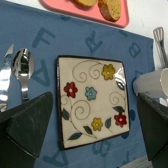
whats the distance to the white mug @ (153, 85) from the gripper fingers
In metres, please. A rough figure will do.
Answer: That's about 0.32 m.
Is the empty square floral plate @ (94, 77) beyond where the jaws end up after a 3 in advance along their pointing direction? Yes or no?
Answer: yes
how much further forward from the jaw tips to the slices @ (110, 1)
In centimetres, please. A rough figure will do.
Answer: That'd be 40 cm.
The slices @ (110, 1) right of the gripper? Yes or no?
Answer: yes
